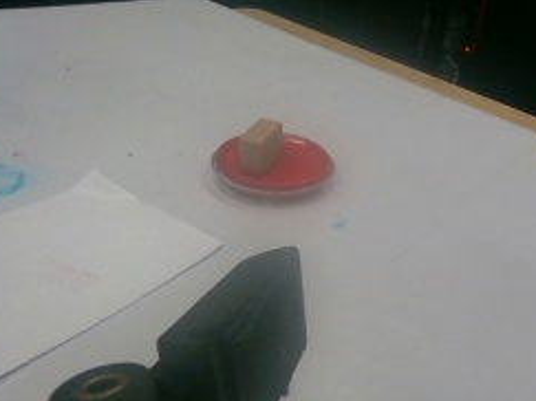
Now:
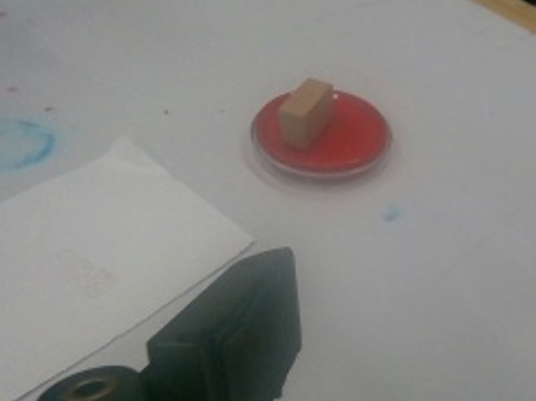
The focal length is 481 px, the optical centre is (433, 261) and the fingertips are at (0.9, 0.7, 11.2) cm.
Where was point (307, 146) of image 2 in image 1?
[263, 171]
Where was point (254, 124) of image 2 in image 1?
[214, 158]
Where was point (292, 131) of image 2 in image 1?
[250, 156]
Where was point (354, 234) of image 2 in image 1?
[309, 237]
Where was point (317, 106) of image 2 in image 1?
[271, 137]
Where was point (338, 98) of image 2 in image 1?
[286, 137]
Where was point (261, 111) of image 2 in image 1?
[219, 148]
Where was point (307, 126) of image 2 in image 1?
[263, 153]
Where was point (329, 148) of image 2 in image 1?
[282, 174]
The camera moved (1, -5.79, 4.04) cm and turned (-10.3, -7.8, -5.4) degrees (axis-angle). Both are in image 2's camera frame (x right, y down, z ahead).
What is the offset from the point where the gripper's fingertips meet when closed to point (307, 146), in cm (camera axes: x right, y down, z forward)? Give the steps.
In image 1: (263, 171)
Lens distortion: small
With the camera's turn undone = (263, 171) rotated by (10.3, 7.8, 5.4) degrees = (340, 69)
Shift in y = 69 - 146 = -77 px
Pixels from centre = 69 - 261 = -192 px
Depth = (focal length * move down - pixels from centre * move ahead) / shift = (481 * (-5.79) - (-192) * 4.04) / (-77) = (-2784.99 - (-775.68)) / (-77) = -2009.31 / (-77) = 26.1 cm
Right of the camera = (x - centre x) * depth / focal length = (307 - 433) * 26.1 / 481 = -6.8 cm
Down from the camera = (y - centre y) * depth / focal length = (146 - 261) * 26.1 / 481 = -6.2 cm
From the fingertips = (right, down, depth) - fingertips = (-6.8, -6.2, 26.1) - (0.9, 0.7, 11.2) = (-7.7, -6.9, 14.9) cm
Between the fingers? no
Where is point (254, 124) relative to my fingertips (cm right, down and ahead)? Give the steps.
In image 1: (214, 158)
Lens distortion: small
With the camera's turn undone = (214, 158) rotated by (10.3, 7.8, 5.4) degrees = (293, 53)
Shift in y = 53 - 124 = -71 px
Pixels from centre = 53 - 261 = -208 px
Depth = (focal length * move down - pixels from centre * move ahead) / shift = (481 * (-5.79) - (-208) * 4.04) / (-71) = (-2784.99 - (-840.32)) / (-71) = -1944.67 / (-71) = 27.4 cm
Right of the camera = (x - centre x) * depth / focal length = (254 - 433) * 27.4 / 481 = -10.2 cm
Down from the camera = (y - centre y) * depth / focal length = (124 - 261) * 27.4 / 481 = -7.8 cm
From the fingertips = (right, down, depth) - fingertips = (-10.2, -7.8, 27.4) - (0.9, 0.7, 11.2) = (-11.1, -8.5, 16.2) cm
Between the fingers? no
